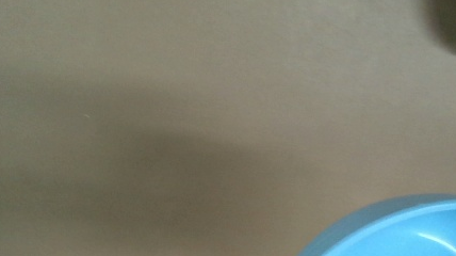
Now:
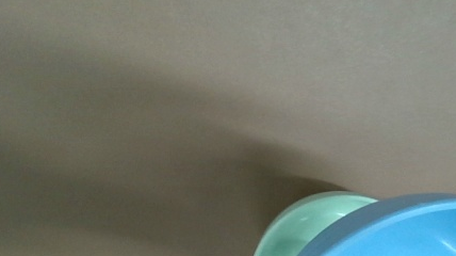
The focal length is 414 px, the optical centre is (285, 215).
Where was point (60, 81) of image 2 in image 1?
[258, 171]
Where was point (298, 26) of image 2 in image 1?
[414, 111]
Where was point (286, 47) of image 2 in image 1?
[406, 126]
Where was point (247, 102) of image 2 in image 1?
[381, 166]
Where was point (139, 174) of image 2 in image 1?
[308, 224]
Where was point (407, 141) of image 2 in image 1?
out of view
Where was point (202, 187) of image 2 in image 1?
hidden
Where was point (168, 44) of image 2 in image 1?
[329, 136]
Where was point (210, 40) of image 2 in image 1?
[356, 129]
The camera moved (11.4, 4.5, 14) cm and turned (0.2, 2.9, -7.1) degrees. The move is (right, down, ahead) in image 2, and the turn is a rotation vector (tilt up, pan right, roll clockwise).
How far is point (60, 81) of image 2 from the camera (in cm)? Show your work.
Match in image 1: (258, 171)
Lens distortion: small
Without the rotation = (258, 171) rotated by (-0.2, -2.9, 7.1) degrees = (243, 168)
Parallax in x = 243 - 60 = 183 px
Pixels from centre = 243 - 285 = -42 px
Depth = (focal length * move right - pixels from centre * move ahead) / parallax = (414 * 11.4 - (-42) * 14) / 183 = (4719.6 - (-588)) / 183 = 5307.6 / 183 = 29.0 cm
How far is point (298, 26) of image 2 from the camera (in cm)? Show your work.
Match in image 1: (414, 111)
Lens distortion: small
Without the rotation = (414, 111) rotated by (-0.2, -2.9, 7.1) degrees = (403, 129)
Parallax in x = 403 - 298 = 105 px
Pixels from centre = 403 - 285 = 118 px
Depth = (focal length * move right - pixels from centre * move ahead) / parallax = (414 * 11.4 - 118 * 14) / 105 = (4719.6 - 1652) / 105 = 3067.6 / 105 = 29.2 cm
